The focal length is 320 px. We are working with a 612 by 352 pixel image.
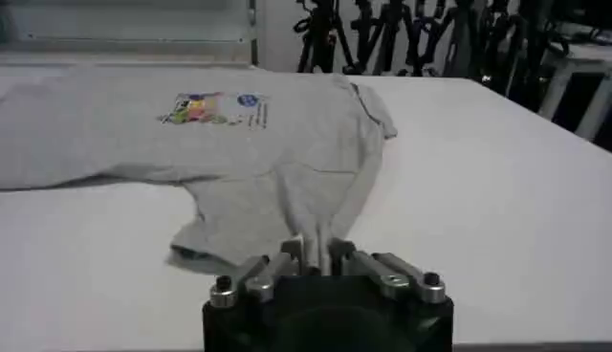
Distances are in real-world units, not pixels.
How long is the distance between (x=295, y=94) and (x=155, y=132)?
0.24 m

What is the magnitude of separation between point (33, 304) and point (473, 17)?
141.7 centimetres

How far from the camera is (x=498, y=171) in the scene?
344mm

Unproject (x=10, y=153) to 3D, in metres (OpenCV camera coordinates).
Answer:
(-0.323, -0.031, 0.338)

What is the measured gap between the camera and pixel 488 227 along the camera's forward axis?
26.3 centimetres

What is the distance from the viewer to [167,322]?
0.18 metres

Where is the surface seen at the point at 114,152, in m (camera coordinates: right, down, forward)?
(-0.214, -0.032, 0.344)

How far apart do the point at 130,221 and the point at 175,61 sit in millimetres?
935

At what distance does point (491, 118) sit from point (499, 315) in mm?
383

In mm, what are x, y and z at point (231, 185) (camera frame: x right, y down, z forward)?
(-73, 3, 297)

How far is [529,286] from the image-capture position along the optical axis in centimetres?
21.1

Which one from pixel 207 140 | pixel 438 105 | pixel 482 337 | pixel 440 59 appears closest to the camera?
pixel 482 337

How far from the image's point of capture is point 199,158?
1.107 ft

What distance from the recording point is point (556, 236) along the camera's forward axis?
0.26m

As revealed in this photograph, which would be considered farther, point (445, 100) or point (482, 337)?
point (445, 100)

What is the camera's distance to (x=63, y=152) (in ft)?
1.12

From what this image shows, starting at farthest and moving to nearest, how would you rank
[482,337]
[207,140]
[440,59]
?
1. [440,59]
2. [207,140]
3. [482,337]

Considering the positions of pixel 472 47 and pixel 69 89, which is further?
pixel 472 47

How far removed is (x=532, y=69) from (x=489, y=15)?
0.27m

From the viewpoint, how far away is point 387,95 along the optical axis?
0.56 meters

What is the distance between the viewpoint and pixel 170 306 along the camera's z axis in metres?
0.19

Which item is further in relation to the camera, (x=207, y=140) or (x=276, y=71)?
(x=276, y=71)

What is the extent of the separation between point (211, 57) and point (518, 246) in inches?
42.87
